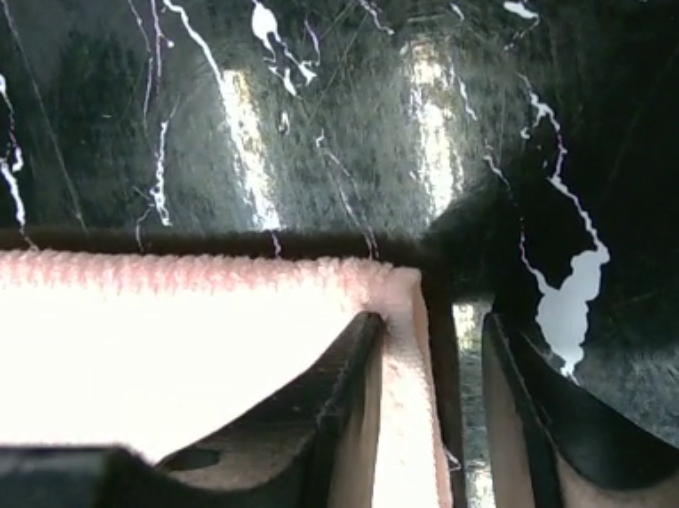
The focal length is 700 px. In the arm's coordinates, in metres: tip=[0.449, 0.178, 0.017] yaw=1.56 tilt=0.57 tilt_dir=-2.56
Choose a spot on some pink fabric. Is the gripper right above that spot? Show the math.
Pink fabric: at (34, 347)
Going straight down, the gripper lands at: (441, 315)
Error right in the image ~ -0.111 m
Error up in the image ~ -0.022 m
Image right, in the arm's axes = (cos(yaw), sin(yaw)) = (cos(1.56), sin(1.56)) = (0.011, 1.000)
Image up, in the arm's axes = (-sin(yaw), cos(yaw)) = (-1.000, 0.011)
Move = error right * image right + error up * image up = -0.111 * (0.011, 1.000) + (-0.022) * (-1.000, 0.011) = (0.021, -0.111) m
Goal = tip + move = (0.449, 0.178) + (0.021, -0.111) = (0.470, 0.067) m
Length of the move = sqrt(0.021**2 + (-0.111)**2) = 0.113 m
Lined up (within 0.02 m)? 0.113 >= 0.02, so no
